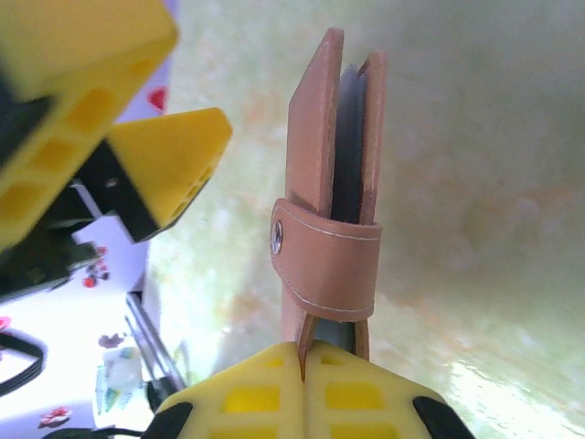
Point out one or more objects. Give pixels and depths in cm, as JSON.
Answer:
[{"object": "card holder", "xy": [329, 174], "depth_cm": 8.1}]

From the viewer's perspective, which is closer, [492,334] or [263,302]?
[492,334]

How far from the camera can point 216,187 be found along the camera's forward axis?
33.9 cm

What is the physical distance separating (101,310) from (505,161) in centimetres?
62.4

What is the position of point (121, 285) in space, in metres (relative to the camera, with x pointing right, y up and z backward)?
(-0.290, -0.109, -0.590)

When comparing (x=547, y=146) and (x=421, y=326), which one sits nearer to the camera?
(x=547, y=146)

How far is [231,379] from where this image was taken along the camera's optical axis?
0.236 ft

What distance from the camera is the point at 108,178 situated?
0.172 metres

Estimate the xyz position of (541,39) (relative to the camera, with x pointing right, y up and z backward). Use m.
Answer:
(0.088, 0.064, -0.125)

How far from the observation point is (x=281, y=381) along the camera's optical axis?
0.070m

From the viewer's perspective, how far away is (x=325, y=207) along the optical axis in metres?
0.081

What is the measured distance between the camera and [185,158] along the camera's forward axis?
6.88 inches

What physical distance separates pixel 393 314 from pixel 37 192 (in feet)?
0.489

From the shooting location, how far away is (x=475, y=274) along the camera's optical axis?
140 millimetres

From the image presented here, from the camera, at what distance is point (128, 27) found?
0.231 feet

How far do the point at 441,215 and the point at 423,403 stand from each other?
0.350 ft

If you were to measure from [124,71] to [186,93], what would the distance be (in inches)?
15.00

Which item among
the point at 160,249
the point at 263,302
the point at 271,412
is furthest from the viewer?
the point at 160,249
